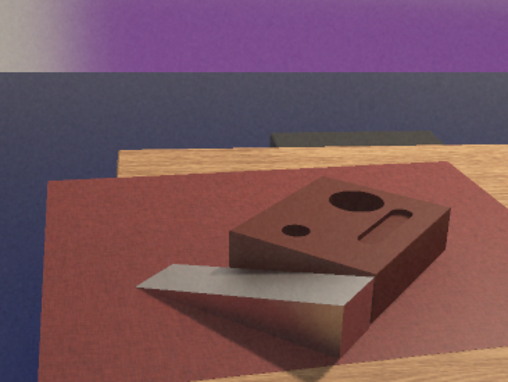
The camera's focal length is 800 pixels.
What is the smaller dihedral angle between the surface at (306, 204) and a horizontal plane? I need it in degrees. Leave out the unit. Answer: 0
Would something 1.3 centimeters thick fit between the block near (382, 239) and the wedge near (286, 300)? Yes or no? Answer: No.
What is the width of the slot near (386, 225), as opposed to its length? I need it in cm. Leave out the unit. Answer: 1.9
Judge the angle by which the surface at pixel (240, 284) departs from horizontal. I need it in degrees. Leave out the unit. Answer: 13
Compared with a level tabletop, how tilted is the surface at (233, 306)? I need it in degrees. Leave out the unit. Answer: 90
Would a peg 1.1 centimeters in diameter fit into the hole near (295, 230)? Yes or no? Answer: Yes.
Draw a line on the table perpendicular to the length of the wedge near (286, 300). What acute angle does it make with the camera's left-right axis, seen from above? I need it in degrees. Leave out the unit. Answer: 58
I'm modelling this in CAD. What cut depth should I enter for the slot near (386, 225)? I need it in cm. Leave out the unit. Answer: 0.5
